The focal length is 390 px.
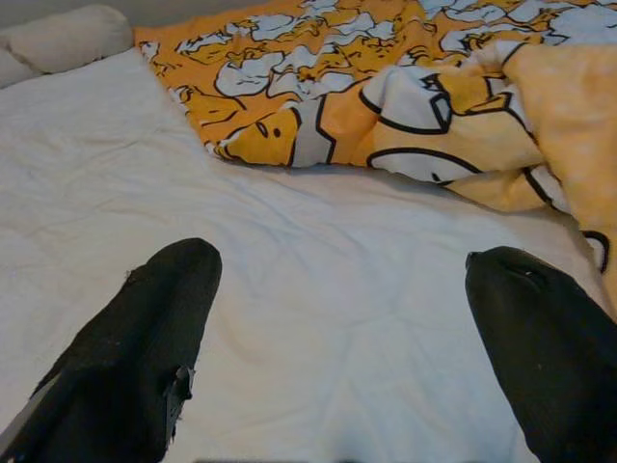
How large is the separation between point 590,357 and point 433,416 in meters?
0.217

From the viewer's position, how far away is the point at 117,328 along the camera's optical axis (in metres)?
0.064

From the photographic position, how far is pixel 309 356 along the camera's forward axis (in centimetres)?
29.1

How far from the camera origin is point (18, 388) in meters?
0.307

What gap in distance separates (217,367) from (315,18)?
2.891ft

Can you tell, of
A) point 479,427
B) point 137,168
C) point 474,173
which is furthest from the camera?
point 137,168

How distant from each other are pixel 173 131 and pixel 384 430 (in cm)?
51.9

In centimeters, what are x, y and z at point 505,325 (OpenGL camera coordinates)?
(4.0, -1.9, -8.2)

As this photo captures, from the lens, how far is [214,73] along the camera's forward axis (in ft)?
2.458

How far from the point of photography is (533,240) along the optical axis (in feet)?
1.112

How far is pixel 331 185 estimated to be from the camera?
1.442 ft

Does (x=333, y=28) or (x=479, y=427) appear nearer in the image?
(x=479, y=427)

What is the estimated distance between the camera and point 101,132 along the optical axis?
648 mm

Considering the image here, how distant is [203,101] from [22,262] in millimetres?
358

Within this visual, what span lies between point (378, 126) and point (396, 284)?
157 mm

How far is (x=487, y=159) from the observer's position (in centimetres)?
35.0

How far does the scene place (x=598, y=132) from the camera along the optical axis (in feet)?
1.015

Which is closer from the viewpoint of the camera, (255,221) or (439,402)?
(439,402)

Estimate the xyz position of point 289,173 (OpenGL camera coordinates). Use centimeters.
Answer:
(-2.5, 6.9, -46.9)

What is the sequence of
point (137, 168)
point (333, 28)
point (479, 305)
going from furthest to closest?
point (333, 28)
point (137, 168)
point (479, 305)

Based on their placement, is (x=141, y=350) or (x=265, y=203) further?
(x=265, y=203)

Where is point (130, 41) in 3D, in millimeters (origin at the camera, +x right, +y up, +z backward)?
(-465, 490, -1020)

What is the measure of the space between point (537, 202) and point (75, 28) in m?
1.094
